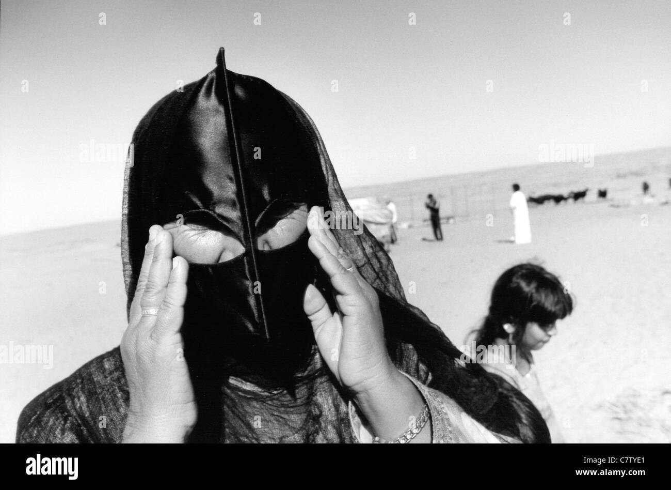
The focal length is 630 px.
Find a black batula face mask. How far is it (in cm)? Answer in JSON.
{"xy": [239, 192], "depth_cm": 56.0}
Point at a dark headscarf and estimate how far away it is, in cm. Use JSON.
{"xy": [319, 184], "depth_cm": 65.4}
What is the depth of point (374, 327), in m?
0.57
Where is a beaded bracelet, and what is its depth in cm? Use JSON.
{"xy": [409, 431], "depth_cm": 57.4}
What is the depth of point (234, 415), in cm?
64.2
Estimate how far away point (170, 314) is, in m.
0.53
